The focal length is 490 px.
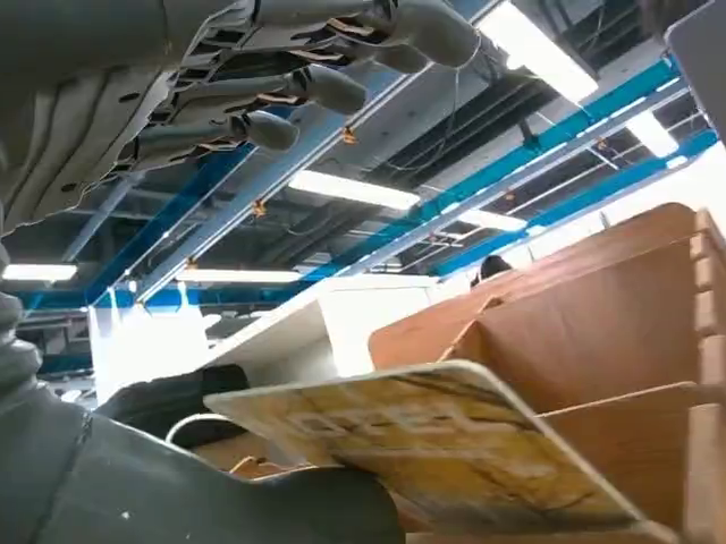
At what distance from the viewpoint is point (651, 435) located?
0.362 ft

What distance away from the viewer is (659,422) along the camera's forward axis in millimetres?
108

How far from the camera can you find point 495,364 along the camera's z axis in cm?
23.5

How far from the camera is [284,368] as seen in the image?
2.643ft

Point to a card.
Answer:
[429, 443]

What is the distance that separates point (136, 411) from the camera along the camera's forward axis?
77.5cm

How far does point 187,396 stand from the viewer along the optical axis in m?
0.793

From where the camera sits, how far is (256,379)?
853 mm

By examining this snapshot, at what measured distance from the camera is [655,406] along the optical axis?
4.22 inches
